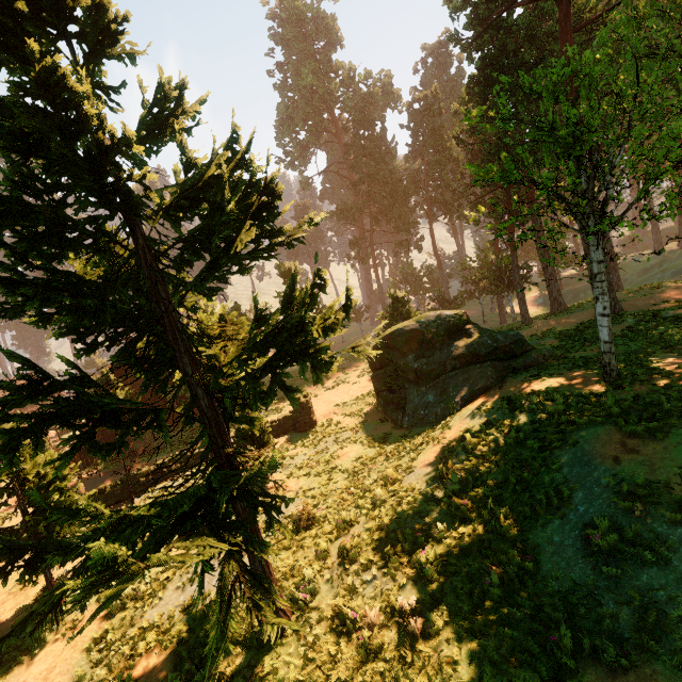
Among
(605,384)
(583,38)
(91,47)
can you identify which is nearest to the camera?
(91,47)

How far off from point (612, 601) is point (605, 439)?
4366mm

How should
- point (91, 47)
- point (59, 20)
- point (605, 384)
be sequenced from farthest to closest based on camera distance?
point (605, 384)
point (91, 47)
point (59, 20)

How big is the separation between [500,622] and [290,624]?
5489 mm

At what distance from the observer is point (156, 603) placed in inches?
379

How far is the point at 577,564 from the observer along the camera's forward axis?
6.73m

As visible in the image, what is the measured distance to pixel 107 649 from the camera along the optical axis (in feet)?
27.8

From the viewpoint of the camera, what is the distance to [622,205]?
7688 centimetres

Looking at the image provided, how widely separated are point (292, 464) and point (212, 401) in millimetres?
11132

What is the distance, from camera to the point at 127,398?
2206 cm

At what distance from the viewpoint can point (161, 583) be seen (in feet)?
33.3

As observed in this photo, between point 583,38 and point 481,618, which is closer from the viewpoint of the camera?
point 481,618

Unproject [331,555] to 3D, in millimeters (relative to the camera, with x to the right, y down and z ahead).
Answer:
(-258, 6115, 9711)

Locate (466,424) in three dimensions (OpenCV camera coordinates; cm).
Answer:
(476, 318, 1295)

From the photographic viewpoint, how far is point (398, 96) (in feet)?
160

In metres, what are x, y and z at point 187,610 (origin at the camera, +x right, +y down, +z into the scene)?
(-4.11, 7.19, 9.11)

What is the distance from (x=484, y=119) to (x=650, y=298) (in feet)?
58.4

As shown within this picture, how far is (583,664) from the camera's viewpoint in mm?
5438

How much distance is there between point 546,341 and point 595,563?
1769cm

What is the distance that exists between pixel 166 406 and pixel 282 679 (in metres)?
25.2

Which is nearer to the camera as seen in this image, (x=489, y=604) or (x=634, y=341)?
(x=489, y=604)

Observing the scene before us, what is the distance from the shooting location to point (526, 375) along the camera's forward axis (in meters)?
14.5
